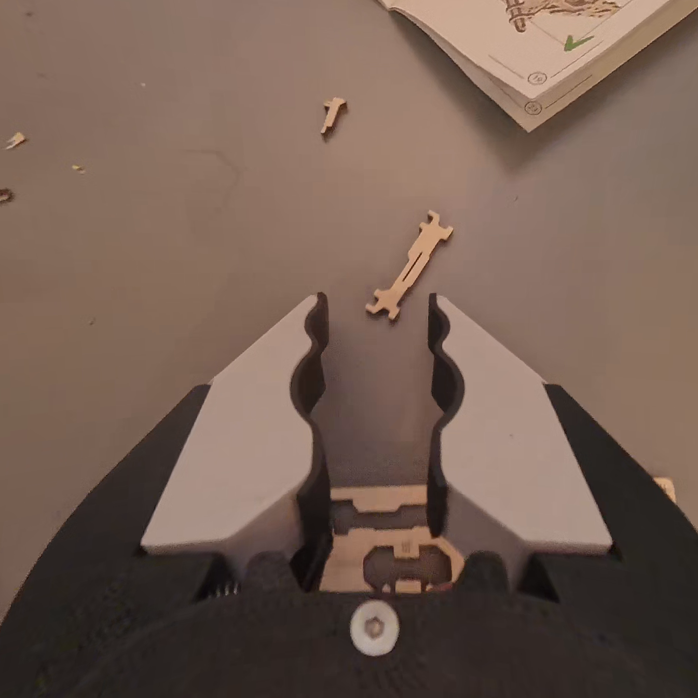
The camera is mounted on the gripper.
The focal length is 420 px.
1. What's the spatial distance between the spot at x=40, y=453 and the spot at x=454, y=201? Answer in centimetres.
roughly 19.5 cm
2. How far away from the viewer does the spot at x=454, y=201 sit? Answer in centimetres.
Depth: 16.2 cm.
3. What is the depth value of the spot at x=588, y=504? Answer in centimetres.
It's about 6.6 cm away.
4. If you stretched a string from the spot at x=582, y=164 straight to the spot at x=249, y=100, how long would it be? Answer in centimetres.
approx 14.1 cm
